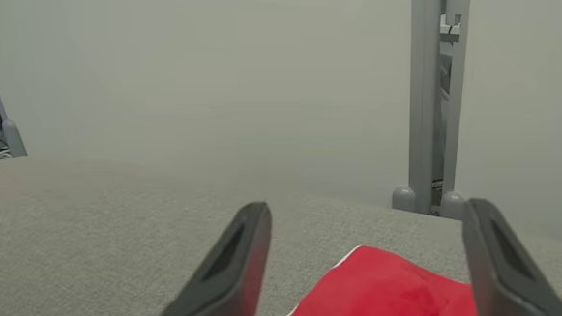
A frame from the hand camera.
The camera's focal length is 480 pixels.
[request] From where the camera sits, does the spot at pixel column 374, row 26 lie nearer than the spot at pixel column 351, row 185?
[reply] Yes
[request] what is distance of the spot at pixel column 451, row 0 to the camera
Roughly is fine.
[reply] The depth is 58 centimeters.
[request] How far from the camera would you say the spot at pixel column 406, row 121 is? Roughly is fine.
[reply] Roughly 67 centimeters from the viewpoint.
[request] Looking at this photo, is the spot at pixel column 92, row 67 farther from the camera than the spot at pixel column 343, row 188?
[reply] Yes
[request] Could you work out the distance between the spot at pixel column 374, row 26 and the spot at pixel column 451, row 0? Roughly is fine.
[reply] About 11 centimeters, straight-line.
